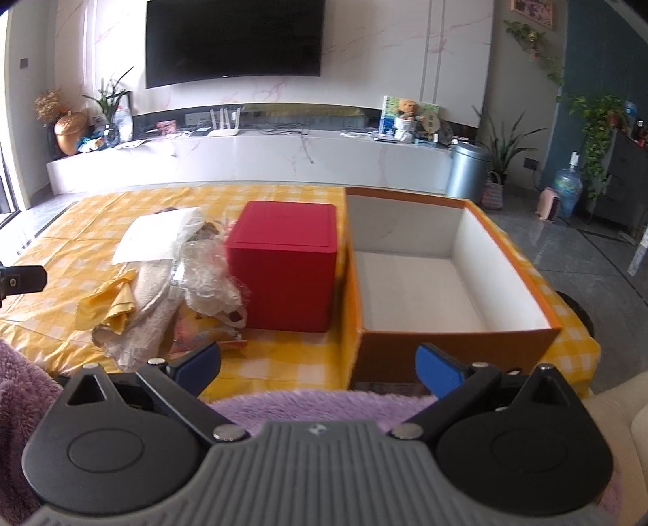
Left or right: which way does the box at [282, 247] travel to reach the yellow checked cloth at [75, 251] in this shot?
a. right
b. left

b. left

For the red lid to end up at the yellow checked cloth at [75, 251], does it shift right or left?
a. right
b. left

b. left

Is the width of the box at [282, 247] larger than 240 mm?
a. No
b. Yes

a. No

